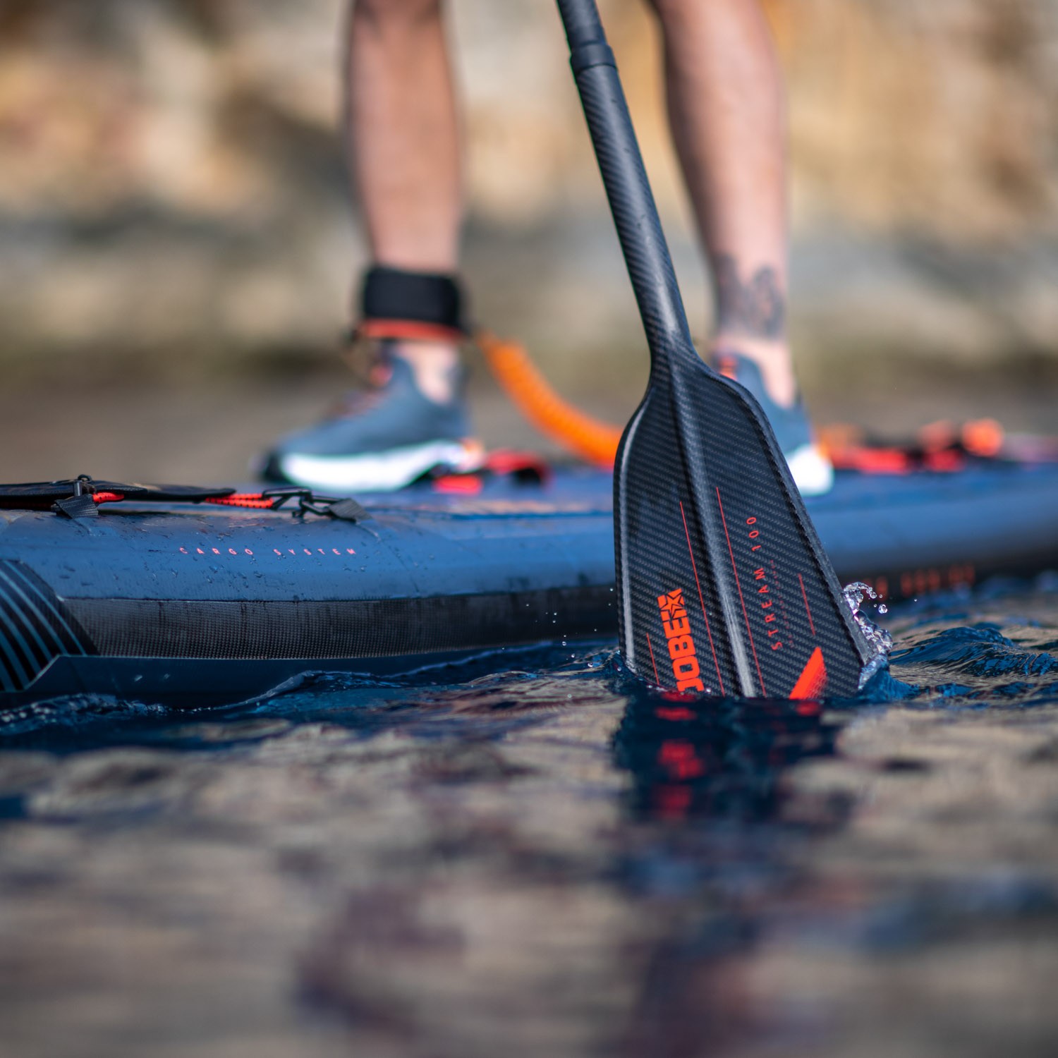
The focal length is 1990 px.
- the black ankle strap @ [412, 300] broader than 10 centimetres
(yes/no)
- no
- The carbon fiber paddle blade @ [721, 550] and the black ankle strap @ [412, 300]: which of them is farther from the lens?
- the black ankle strap
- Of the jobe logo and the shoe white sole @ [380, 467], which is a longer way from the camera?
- the shoe white sole
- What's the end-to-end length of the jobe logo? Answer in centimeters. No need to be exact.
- 8 centimetres
